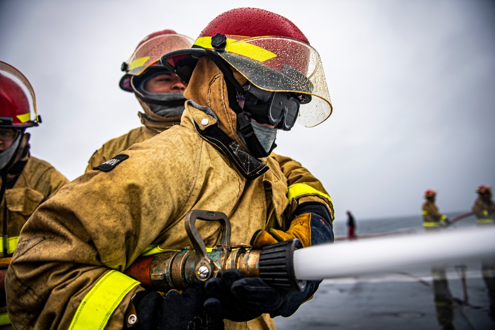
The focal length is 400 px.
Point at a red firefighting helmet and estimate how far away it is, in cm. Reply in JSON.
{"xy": [262, 57], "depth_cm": 73.5}
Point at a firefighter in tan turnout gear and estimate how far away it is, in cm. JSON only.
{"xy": [149, 92], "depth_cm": 128.4}
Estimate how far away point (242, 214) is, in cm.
69.7
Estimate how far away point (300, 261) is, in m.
0.491
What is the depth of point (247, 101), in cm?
74.9
